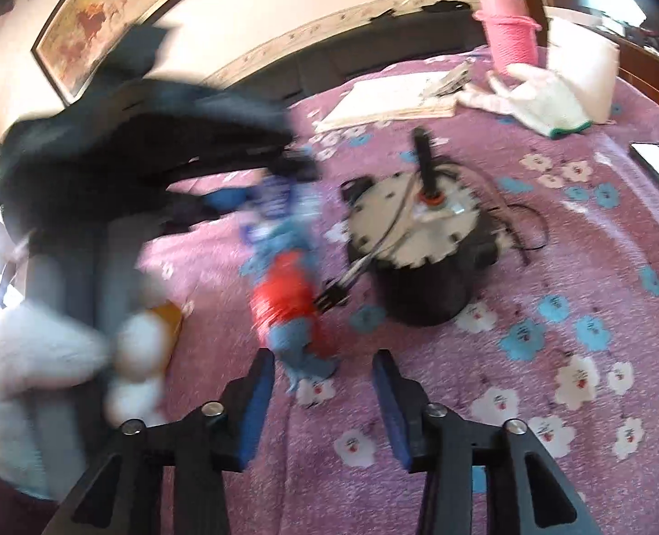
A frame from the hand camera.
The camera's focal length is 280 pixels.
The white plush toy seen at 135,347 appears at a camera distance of 7.8 centimetres.
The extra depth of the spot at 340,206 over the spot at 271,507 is 12.3 centimetres.
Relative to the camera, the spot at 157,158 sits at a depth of 7.6 centimetres.
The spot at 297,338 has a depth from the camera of 11.2 centimetres.
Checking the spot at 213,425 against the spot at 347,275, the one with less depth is the spot at 213,425.
